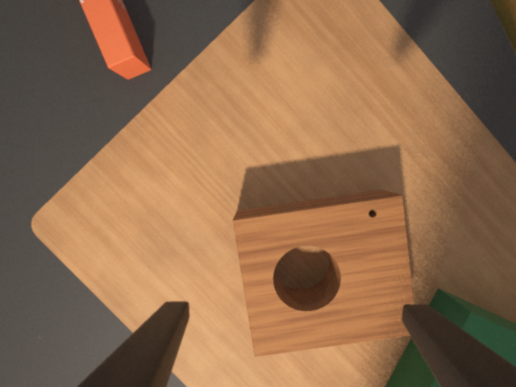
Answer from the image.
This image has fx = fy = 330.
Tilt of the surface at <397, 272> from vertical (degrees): 90
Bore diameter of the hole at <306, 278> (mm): 40
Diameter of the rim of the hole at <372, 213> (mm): 5
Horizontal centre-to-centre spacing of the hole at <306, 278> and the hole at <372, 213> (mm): 54
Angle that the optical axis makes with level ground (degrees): 84
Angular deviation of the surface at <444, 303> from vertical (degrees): 0
